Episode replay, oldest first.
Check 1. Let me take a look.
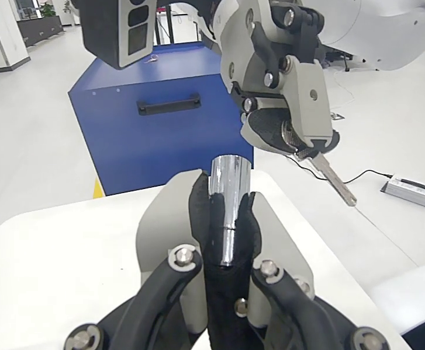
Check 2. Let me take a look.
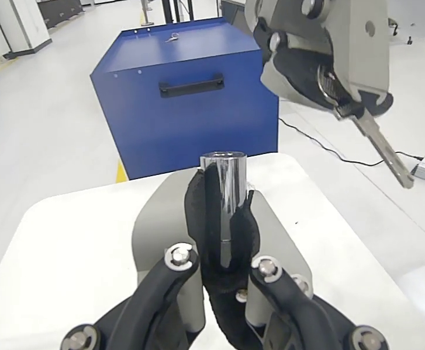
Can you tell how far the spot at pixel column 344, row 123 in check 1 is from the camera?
about 2.40m
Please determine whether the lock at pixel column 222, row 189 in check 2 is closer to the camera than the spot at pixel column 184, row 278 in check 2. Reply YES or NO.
NO
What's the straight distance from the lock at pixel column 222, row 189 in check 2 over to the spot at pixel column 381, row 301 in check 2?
about 0.35m
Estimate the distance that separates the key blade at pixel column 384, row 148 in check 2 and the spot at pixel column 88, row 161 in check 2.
about 2.09m
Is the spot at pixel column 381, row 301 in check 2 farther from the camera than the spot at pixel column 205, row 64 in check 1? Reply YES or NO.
NO
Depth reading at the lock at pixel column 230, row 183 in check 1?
about 0.12m
